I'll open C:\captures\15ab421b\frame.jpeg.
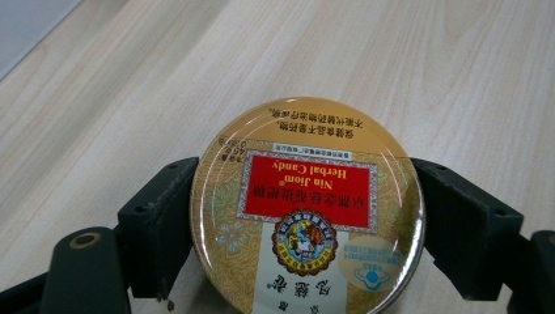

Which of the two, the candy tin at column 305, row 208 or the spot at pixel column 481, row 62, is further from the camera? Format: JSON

{"result": "spot at pixel column 481, row 62"}

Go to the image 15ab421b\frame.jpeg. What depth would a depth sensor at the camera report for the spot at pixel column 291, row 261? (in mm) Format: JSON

{"result_mm": 70}

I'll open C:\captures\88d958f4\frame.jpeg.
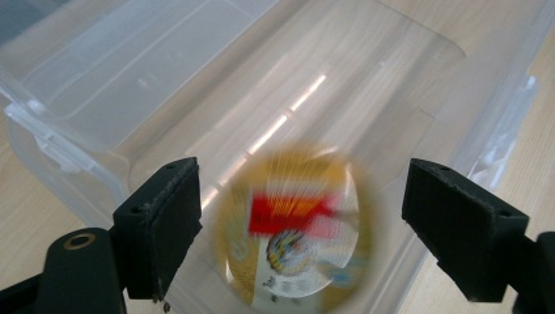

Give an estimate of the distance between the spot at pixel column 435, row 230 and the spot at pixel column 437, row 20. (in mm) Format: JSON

{"result_mm": 299}

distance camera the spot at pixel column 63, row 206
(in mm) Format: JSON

{"result_mm": 214}

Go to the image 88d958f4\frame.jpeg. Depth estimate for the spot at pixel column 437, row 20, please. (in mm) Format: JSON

{"result_mm": 299}

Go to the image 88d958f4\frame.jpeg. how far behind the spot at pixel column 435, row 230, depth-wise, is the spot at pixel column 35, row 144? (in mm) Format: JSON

{"result_mm": 147}

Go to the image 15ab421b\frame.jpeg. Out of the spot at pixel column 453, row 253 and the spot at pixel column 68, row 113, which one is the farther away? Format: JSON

{"result": "spot at pixel column 68, row 113"}

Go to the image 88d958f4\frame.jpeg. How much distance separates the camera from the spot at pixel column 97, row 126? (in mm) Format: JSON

{"result_mm": 240}

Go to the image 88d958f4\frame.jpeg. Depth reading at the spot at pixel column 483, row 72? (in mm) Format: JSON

{"result_mm": 275}

